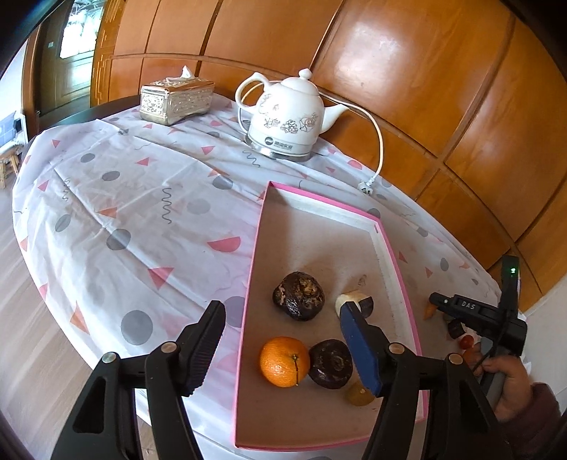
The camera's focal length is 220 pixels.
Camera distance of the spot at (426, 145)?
About 0.398 m
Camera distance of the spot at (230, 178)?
About 0.316 m
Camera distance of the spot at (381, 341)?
About 0.078 m
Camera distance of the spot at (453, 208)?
About 0.442 m
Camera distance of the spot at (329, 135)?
About 0.495 m
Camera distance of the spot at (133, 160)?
About 0.282 m
